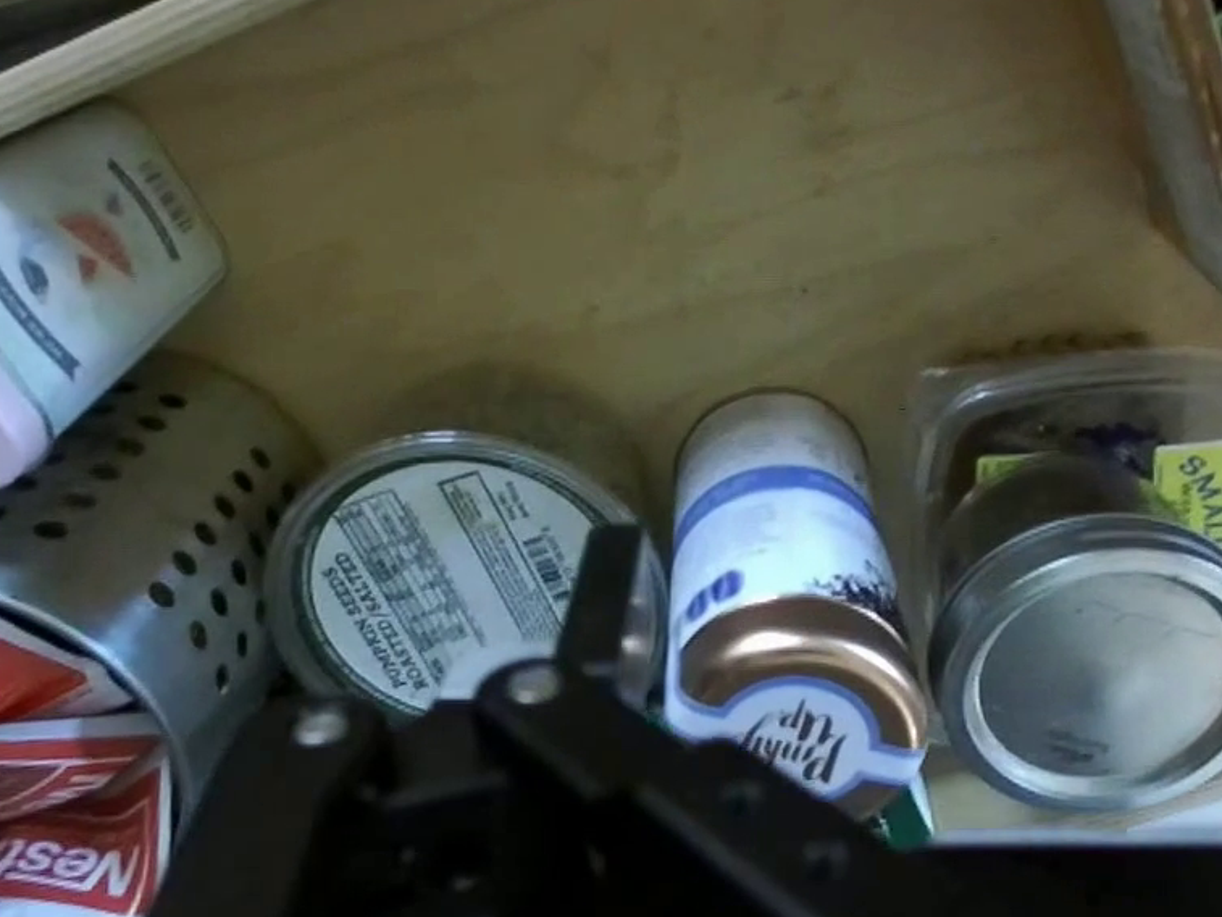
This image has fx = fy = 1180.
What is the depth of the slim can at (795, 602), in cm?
31.3
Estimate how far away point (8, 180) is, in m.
0.286
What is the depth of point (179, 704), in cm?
30.0
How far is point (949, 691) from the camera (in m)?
0.303
